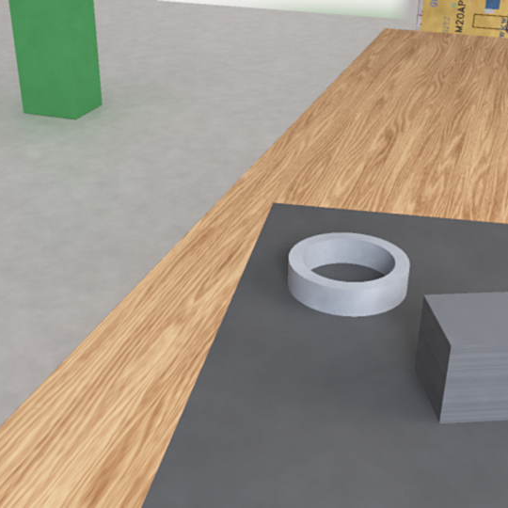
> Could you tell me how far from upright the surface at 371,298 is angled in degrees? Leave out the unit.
0
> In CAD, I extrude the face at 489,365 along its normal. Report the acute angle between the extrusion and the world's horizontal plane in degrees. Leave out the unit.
0
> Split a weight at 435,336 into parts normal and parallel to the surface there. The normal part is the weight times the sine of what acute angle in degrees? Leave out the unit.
0
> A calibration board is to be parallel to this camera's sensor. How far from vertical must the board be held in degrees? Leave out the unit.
28
